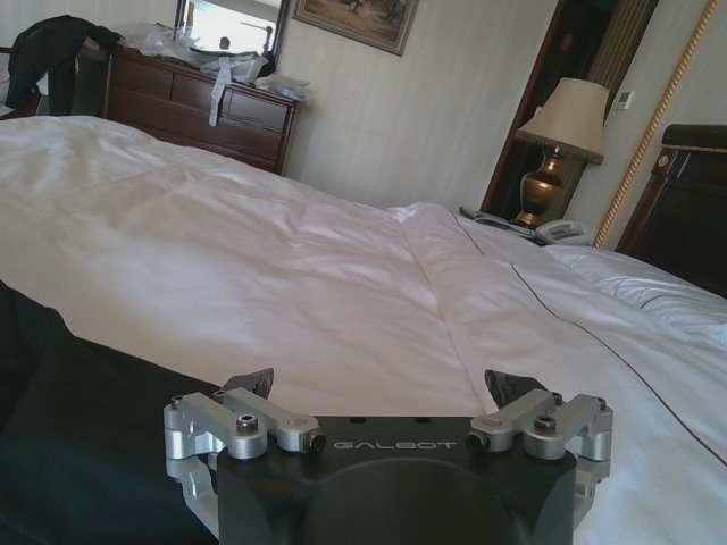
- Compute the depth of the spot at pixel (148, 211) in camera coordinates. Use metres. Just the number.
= 0.75
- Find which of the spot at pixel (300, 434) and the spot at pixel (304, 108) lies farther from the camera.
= spot at pixel (304, 108)
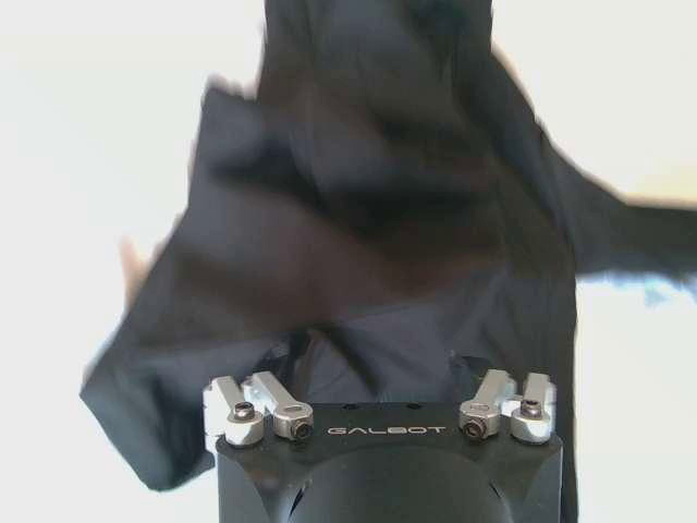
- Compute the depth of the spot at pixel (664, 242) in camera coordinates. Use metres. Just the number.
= 0.53
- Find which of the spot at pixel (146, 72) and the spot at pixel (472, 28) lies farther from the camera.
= spot at pixel (472, 28)
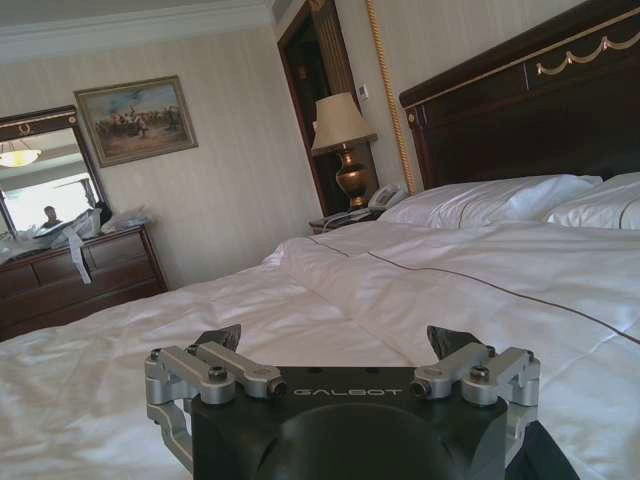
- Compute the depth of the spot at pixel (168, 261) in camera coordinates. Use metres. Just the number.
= 3.46
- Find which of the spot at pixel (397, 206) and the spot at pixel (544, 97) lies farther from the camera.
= spot at pixel (397, 206)
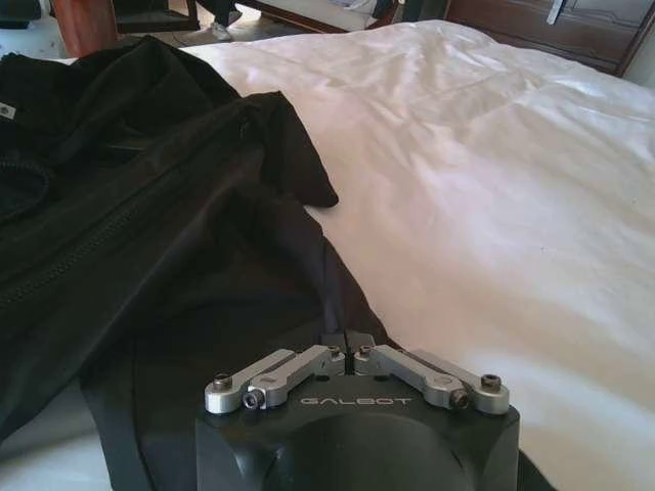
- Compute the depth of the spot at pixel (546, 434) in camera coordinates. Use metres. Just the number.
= 0.23
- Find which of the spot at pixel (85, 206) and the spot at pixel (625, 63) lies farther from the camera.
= spot at pixel (625, 63)
